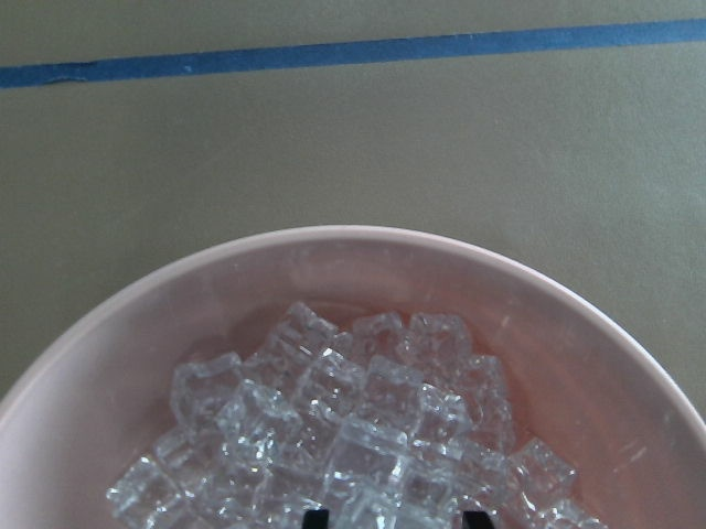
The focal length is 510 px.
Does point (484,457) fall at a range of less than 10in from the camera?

yes

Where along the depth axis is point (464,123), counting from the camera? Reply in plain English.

The scene depth at point (464,123) is 9.1in.

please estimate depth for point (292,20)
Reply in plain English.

Looking through the camera, point (292,20) is about 9.2in away.

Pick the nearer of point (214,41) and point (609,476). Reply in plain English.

Weighing point (214,41) against point (609,476) for camera distance, the nearer is point (609,476).

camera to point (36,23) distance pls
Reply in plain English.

Looking through the camera, point (36,23) is about 9.2in away.

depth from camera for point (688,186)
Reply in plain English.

Point (688,186) is at a depth of 9.0in.

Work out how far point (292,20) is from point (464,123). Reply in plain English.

Between point (292,20) and point (464,123), the distance is 3.6in.

